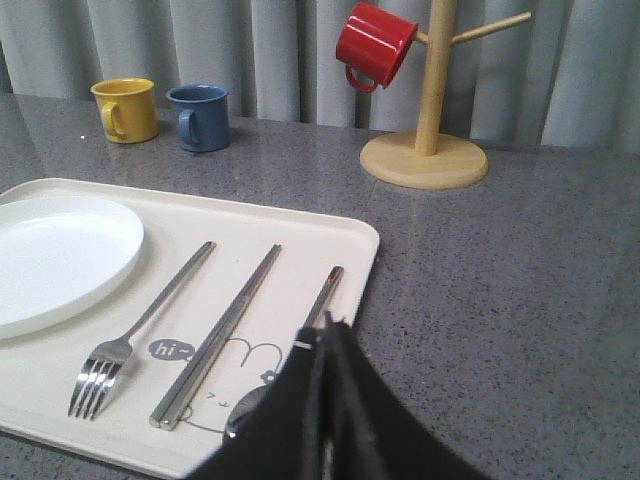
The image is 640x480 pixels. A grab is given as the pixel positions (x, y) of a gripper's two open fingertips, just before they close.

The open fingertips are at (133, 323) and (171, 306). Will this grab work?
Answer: No

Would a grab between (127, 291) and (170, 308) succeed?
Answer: No

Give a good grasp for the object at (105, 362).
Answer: [[135, 310], [170, 318]]

